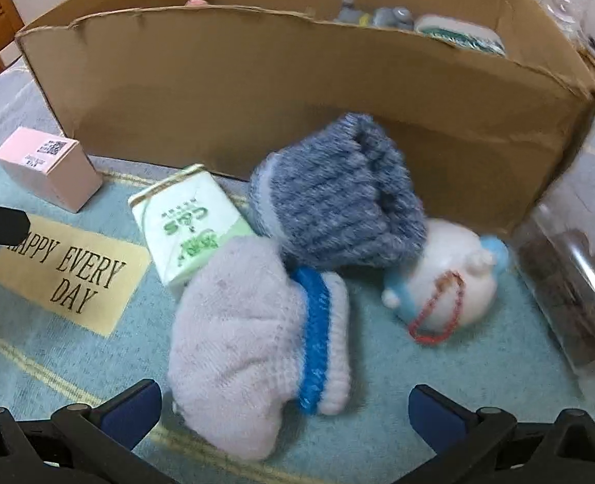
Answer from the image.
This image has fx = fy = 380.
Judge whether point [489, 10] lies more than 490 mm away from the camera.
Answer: No.
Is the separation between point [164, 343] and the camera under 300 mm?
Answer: Yes.
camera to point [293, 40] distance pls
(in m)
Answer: 0.129 m.
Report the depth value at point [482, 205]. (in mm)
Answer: 165 mm.
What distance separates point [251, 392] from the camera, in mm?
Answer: 117 mm.
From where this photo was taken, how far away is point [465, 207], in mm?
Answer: 170 mm.
